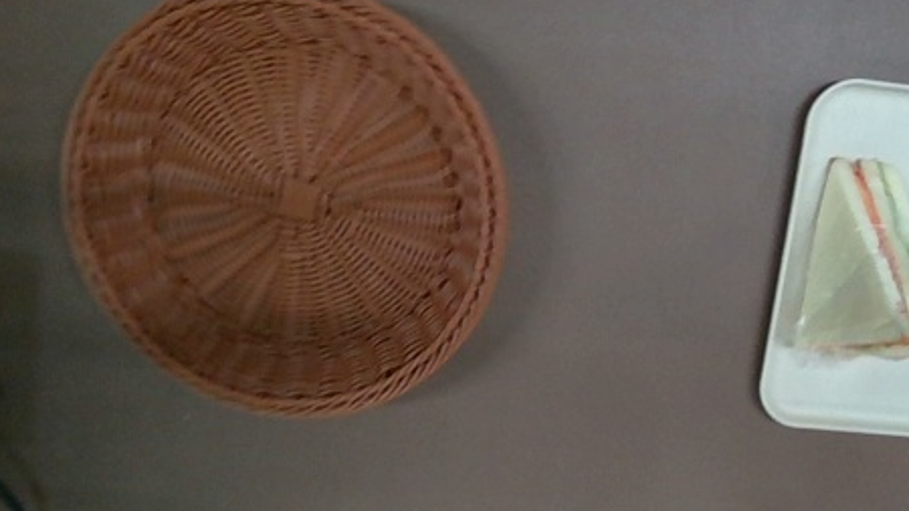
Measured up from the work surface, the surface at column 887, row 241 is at 2.5 cm.
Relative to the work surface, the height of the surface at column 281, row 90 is 1.7 cm.
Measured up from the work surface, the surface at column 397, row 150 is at 1.8 cm.
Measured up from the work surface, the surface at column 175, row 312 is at 3.3 cm.
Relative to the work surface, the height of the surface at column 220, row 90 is 1.6 cm.
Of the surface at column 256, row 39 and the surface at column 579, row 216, the surface at column 256, row 39 is higher.
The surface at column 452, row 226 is 1.7 cm above the work surface.
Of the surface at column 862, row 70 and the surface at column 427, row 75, the surface at column 862, row 70 is lower.
